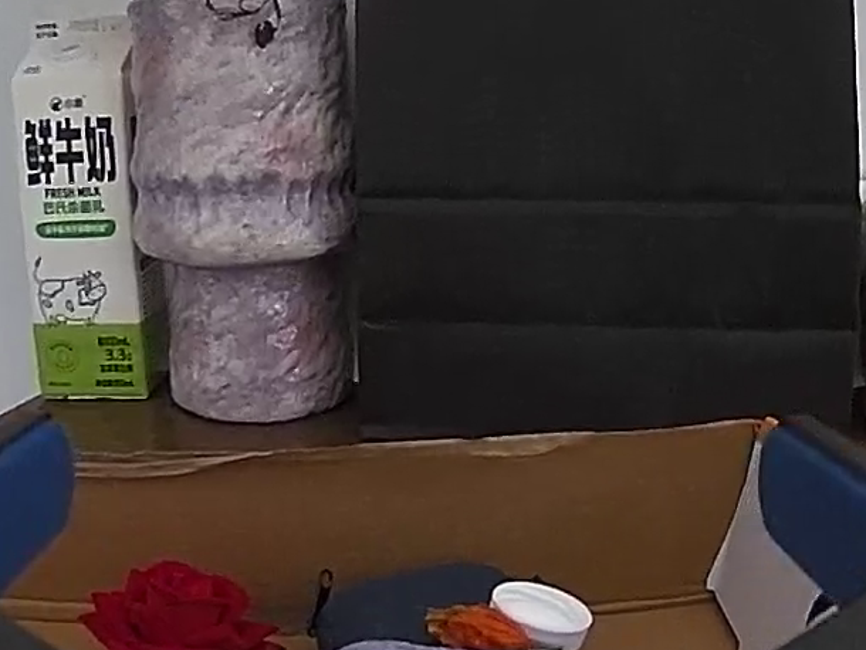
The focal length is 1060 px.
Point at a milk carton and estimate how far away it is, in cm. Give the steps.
Position in the image: (98, 297)
Edges: (65, 21), (106, 396)
Span in the image = √((106 - 65)² + (396 - 21)²) = 377 px
Physical span ≈ 23.3 cm
Depth = focal length × physical span / span in the image = 1060 × 23.3 / 377 = 65.5 cm
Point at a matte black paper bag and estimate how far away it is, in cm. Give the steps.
Position in the image: (602, 9)
Edges: (355, 39), (853, 35)
Span in the image = √((853 - 355)² + (39 - 35)²) = 498 px
Physical span ≈ 24.7 cm
Depth = focal length × physical span / span in the image = 1060 × 24.7 / 498 = 52.6 cm
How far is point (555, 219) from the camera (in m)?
0.519
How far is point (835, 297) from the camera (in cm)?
47.8
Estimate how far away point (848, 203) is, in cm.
46.8
